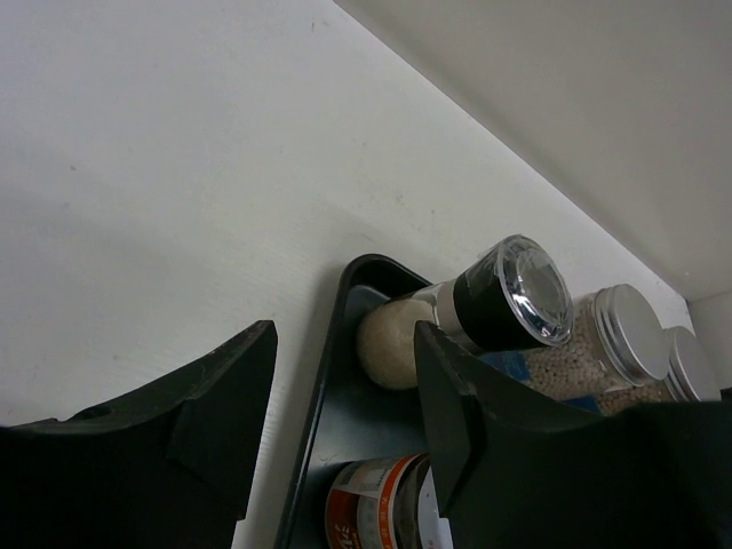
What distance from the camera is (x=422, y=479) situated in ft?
0.662

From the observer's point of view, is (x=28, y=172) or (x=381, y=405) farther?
(x=381, y=405)

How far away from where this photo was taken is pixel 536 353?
0.279 metres

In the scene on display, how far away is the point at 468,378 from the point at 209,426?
0.053 metres

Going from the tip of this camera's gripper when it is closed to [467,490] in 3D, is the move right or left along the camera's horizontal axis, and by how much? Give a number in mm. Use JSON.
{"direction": "right", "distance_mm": 25}

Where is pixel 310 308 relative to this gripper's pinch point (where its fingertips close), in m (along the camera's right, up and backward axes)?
(-0.027, -0.002, -0.157)

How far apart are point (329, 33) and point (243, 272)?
295 millimetres

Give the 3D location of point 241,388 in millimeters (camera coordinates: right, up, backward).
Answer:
(-29, -27, -111)

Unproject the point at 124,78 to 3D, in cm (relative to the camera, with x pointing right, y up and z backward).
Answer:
(-15.2, 13.2, -28.7)

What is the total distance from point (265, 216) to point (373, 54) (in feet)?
0.894

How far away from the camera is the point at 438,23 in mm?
502

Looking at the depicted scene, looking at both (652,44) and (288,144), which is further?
(652,44)

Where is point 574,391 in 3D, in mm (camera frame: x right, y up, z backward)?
(134, -68, -273)

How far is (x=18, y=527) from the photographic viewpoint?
4.5 centimetres

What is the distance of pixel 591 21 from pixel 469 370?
1.746 ft

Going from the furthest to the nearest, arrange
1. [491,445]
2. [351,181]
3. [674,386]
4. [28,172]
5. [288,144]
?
[351,181]
[288,144]
[674,386]
[28,172]
[491,445]

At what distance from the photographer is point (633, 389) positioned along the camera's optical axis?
0.287 meters

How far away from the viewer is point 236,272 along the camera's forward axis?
28.3 cm

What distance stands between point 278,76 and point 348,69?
3.73 inches

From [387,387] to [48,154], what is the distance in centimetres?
24.7

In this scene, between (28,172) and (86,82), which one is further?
(86,82)

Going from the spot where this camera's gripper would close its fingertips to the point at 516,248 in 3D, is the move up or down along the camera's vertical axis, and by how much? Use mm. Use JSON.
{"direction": "up", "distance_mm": 34}

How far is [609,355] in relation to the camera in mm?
241

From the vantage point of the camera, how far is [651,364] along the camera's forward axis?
243mm

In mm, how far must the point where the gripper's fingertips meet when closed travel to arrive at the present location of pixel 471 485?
79

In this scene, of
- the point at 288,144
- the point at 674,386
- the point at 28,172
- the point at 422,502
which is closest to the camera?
the point at 422,502

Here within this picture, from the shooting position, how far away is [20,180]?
0.228 meters
